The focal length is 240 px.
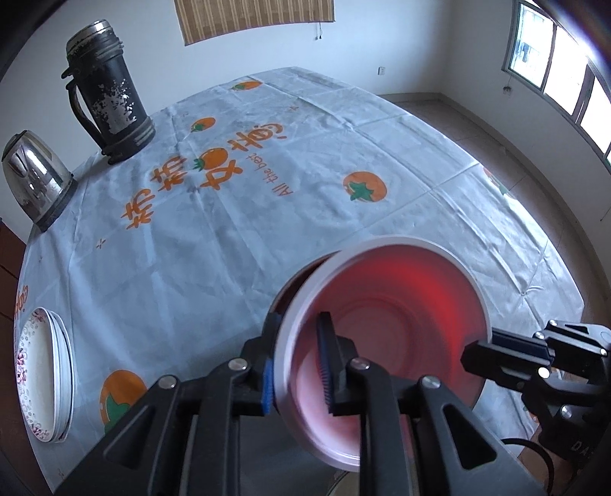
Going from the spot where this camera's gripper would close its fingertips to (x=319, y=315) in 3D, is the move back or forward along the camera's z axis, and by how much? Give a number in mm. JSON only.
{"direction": "back", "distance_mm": 19}

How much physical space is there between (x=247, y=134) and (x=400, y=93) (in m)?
2.734

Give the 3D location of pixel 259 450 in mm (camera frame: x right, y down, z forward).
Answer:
(-31, 149, 137)

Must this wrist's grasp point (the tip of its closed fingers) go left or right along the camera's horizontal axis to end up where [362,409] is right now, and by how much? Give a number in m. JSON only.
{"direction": "right", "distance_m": 0.021}

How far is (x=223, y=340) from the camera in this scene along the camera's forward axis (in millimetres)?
184

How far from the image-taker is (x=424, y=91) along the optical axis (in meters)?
2.087

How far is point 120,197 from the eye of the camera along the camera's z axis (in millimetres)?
292

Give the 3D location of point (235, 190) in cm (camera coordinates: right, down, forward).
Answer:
(-7.7, -8.5, 27.0)

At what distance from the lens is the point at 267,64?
1295 millimetres

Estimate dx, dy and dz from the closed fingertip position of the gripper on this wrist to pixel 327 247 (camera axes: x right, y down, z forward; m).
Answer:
(0.028, -0.048, 0.093)

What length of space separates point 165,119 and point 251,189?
16.10 inches

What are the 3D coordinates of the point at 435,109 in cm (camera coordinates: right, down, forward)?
(169.2, -187.6, 207.4)

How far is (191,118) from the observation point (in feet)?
1.330

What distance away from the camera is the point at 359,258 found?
11.4cm

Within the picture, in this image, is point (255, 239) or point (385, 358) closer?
point (385, 358)

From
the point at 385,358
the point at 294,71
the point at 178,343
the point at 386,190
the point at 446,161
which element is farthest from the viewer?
the point at 294,71

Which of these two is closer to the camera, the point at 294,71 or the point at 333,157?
the point at 333,157

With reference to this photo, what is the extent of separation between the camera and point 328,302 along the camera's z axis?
0.129m

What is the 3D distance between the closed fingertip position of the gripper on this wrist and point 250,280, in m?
0.093

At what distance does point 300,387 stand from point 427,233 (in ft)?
0.674

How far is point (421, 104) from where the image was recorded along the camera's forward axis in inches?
83.57

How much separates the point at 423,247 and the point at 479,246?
0.585 feet

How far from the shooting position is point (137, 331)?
0.616 ft

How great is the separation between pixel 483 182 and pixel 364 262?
317 mm

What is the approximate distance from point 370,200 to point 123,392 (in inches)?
13.29

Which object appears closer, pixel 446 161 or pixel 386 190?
pixel 386 190

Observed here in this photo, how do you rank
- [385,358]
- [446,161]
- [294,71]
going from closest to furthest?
[385,358], [446,161], [294,71]
